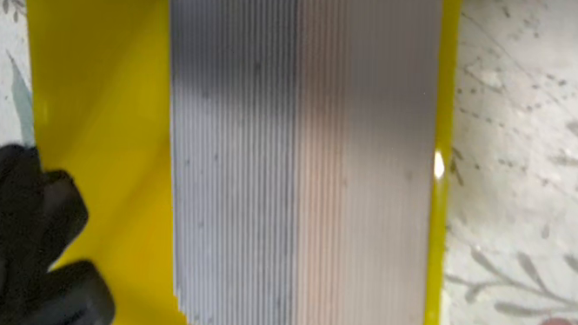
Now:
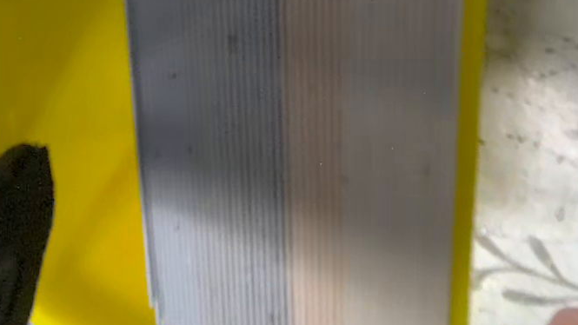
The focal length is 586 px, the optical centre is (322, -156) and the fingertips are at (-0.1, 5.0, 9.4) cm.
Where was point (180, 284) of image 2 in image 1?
[200, 274]
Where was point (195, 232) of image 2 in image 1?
[216, 228]
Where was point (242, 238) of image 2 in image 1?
[256, 234]
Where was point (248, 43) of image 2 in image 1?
[269, 70]
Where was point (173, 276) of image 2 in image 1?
[195, 267]
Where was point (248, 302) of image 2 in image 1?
[258, 290]
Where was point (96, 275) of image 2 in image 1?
[117, 272]
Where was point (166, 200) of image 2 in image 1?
[193, 201]
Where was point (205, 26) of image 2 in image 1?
[235, 55]
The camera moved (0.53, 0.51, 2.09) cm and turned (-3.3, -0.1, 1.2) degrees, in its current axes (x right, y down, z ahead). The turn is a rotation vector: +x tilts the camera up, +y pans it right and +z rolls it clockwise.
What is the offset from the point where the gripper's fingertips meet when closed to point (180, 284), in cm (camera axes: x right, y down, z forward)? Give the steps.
Match in image 1: (200, 274)
Lens distortion: small
Corrected for the turn = (200, 274) rotated by (3.3, 0.1, -1.2) degrees = (214, 226)
Disparity in y = 226 - 284 = -58 px
Pixels from centre = 226 - (-156) = 382 px
Depth = (focal length × move down - pixels from centre × move ahead) / disparity = (586 × 0.51 - 382 × 2.09) / (-58) = (298.86 - 798.38) / (-58) = -499.52 / (-58) = 8.6 cm
Right of the camera ≈ -2.1 cm
Down from the camera ≈ 6.1 cm
Offset = (right, down, depth) - fingertips = (-2.1, 6.1, 8.6) - (-0.1, 5.0, 9.4) = (-2.0, 1.1, -0.8) cm
If I closed now, would that point be between the fingertips? yes
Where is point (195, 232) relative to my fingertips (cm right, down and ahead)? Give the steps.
Match in image 1: (216, 228)
Lens distortion: small
Corrected for the turn = (216, 228) rotated by (3.3, 0.1, -1.2) degrees = (228, 183)
Disparity in y = 183 - 232 = -49 px
Pixels from centre = 183 - (-156) = 339 px
Depth = (focal length × move down - pixels from centre × move ahead) / disparity = (586 × 0.51 - 339 × 2.09) / (-49) = (298.86 - 708.51) / (-49) = -409.65 / (-49) = 8.4 cm
Right of the camera ≈ -1.8 cm
Down from the camera ≈ 5.2 cm
Offset = (right, down, depth) - fingertips = (-1.8, 5.2, 8.4) - (-0.1, 5.0, 9.4) = (-1.7, 0.2, -1.0) cm
If I closed now, would that point be between the fingertips? yes
